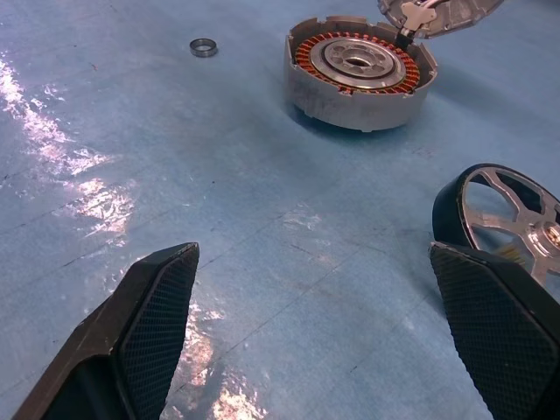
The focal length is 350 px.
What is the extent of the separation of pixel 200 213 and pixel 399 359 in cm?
11.2

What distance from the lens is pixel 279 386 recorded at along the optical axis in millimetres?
131

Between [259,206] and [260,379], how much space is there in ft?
0.27

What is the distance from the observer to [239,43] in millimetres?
278

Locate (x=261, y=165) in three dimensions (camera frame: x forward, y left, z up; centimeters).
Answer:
(19.8, 0.8, 2.6)

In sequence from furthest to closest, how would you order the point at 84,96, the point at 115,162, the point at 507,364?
1. the point at 84,96
2. the point at 115,162
3. the point at 507,364

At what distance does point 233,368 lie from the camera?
133mm

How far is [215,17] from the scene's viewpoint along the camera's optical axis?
300 mm

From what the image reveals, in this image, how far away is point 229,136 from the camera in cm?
21.1

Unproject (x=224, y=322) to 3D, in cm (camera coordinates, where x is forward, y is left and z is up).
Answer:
(14.3, 2.1, -4.7)

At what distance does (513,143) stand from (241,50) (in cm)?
21.3

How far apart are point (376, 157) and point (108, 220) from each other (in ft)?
0.51

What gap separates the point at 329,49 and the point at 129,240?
171 millimetres

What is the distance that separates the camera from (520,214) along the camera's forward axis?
0.491 feet

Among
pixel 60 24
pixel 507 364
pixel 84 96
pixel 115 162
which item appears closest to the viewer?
pixel 507 364

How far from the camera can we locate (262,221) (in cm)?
17.5

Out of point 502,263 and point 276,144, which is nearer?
point 502,263

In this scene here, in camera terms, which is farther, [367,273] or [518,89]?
[518,89]

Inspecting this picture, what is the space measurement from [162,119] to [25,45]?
0.13m

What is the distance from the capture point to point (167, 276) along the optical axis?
0.261 ft

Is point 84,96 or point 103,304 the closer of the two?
point 103,304

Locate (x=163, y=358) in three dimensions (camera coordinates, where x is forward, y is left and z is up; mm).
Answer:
(76, 25, -33)

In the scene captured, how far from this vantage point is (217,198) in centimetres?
18.1
